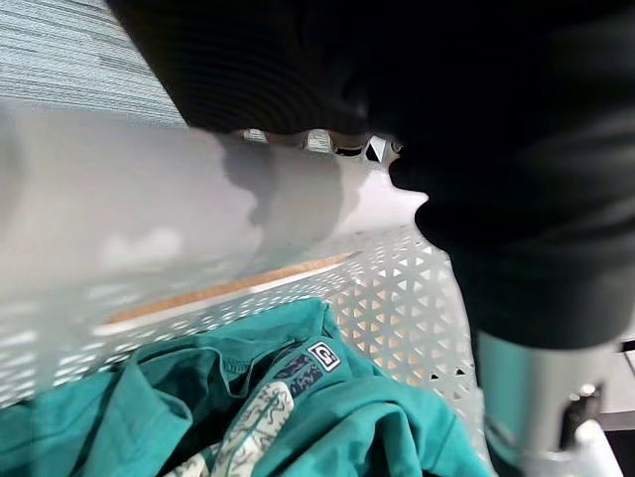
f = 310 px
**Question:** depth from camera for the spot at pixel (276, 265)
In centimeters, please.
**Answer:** 10.9 cm.

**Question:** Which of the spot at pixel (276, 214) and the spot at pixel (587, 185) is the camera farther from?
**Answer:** The spot at pixel (276, 214).

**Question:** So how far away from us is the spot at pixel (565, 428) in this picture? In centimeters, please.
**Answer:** 6.6 cm.

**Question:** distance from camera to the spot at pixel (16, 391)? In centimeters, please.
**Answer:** 10.2 cm.

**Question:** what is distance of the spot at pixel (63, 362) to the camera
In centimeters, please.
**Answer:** 9.8 cm.

